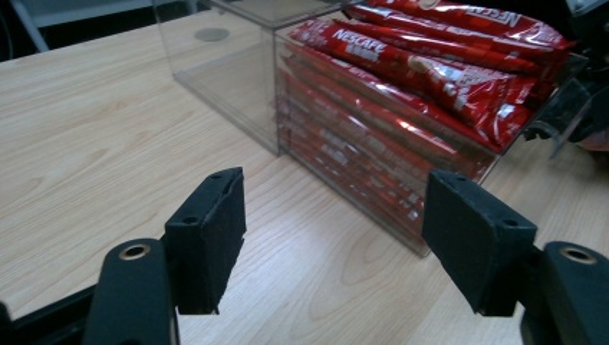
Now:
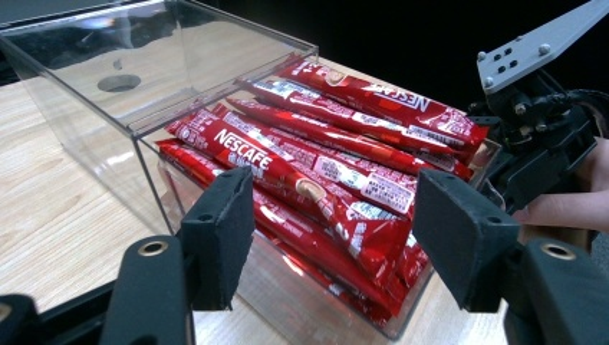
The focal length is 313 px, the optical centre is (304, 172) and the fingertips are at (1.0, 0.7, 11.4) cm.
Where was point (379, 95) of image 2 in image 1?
[471, 14]
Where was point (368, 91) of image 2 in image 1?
[460, 11]
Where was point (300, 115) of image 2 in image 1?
[399, 29]
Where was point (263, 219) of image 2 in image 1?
[378, 89]
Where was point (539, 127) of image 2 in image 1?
out of view
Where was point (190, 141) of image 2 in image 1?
[310, 41]
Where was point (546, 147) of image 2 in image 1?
out of view
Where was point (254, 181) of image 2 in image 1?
[367, 68]
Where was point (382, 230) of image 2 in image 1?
[483, 89]
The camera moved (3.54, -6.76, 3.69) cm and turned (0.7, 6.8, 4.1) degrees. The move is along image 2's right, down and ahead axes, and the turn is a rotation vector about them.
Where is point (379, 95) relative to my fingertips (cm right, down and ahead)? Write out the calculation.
Same point in image 1: (471, 14)
Lens distortion: small
Without the rotation = (471, 14) rotated by (-0.7, -6.8, -4.1) degrees = (414, 17)
Shift in y = 17 - 95 = -78 px
Pixels from centre = 17 - 172 = -155 px
Depth = (focal length · move down - pixels from centre · move ahead) / shift = (313 · (-6.76) - (-155) · 3.69) / (-78) = (-2115.88 - (-571.95)) / (-78) = -1543.93 / (-78) = 19.8 cm
Right of the camera = (x - centre x) · depth / focal length = (379 - 304) · 19.8 / 313 = 4.7 cm
Down from the camera = (y - centre y) · depth / focal length = (95 - 172) · 19.8 / 313 = -4.9 cm
Offset = (right, down, depth) - fingertips = (4.7, -4.9, 19.8) - (1.0, 0.7, 11.4) = (3.7, -5.6, 8.4) cm
Between the fingers? no
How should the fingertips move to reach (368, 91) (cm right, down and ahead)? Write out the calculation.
Same point in image 1: (460, 11)
Lens distortion: small
Without the rotation = (460, 11) rotated by (-0.7, -6.8, -4.1) degrees = (404, 14)
Shift in y = 14 - 91 = -77 px
Pixels from centre = 14 - 172 = -158 px
Depth = (focal length · move down - pixels from centre · move ahead) / shift = (313 · (-6.76) - (-158) · 3.69) / (-77) = (-2115.88 - (-583.02)) / (-77) = -1532.86 / (-77) = 19.9 cm
Right of the camera = (x - centre x) · depth / focal length = (368 - 304) · 19.9 / 313 = 4.1 cm
Down from the camera = (y - centre y) · depth / focal length = (91 - 172) · 19.9 / 313 = -5.1 cm
Offset = (right, down, depth) - fingertips = (4.1, -5.1, 19.9) - (1.0, 0.7, 11.4) = (3.1, -5.8, 8.5) cm
Between the fingers? no
